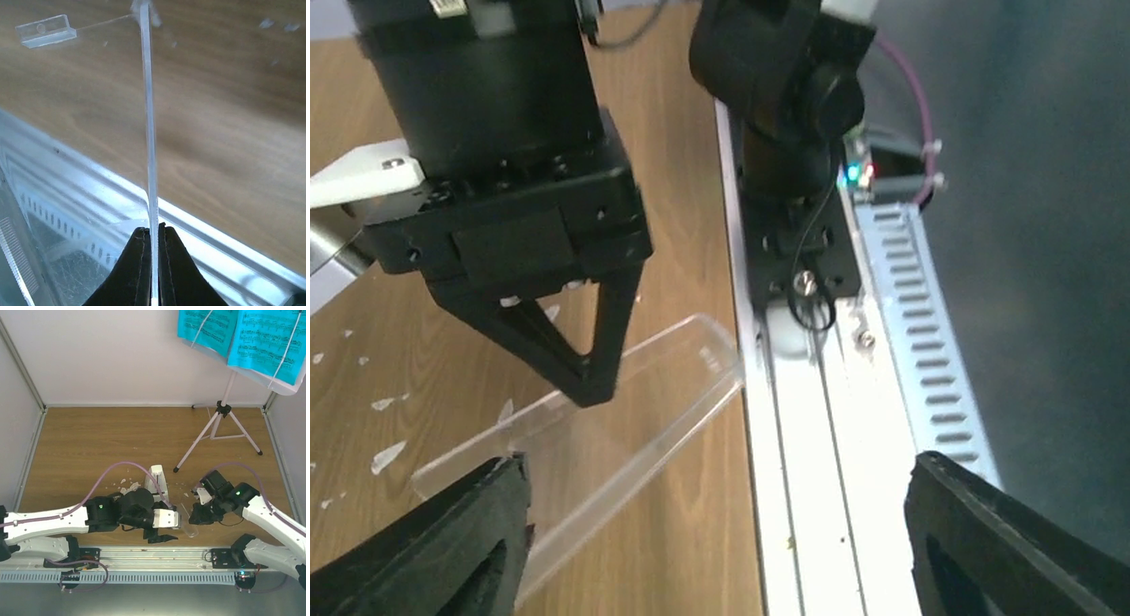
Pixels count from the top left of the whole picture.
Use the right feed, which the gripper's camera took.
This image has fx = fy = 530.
[request] How far ahead of the fingertips, along the gripper's axis, is the metal rail at (x=821, y=427)? Tell me briefly.
[reply] Approx. 16.6 centimetres.
[request] Should the jaws be shifted right to match up with the metal rail at (x=821, y=427)?
[reply] Yes.
